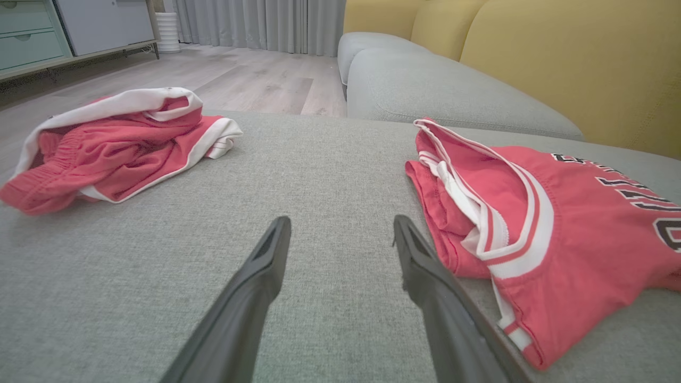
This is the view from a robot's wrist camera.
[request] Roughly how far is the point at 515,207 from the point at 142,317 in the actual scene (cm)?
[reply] Around 24.3cm.
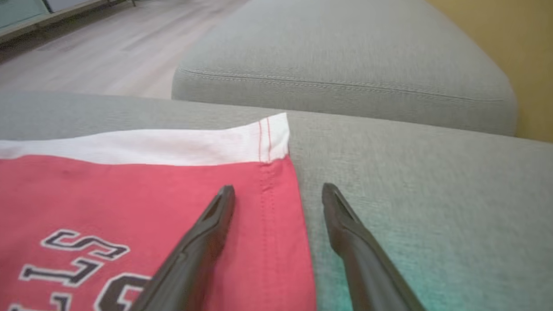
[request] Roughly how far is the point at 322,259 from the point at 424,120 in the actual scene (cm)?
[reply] Around 29.2cm.
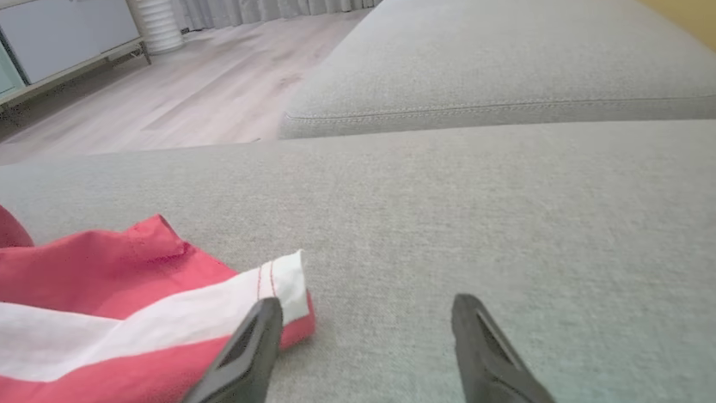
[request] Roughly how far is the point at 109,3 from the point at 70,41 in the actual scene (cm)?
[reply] Around 42.7cm.
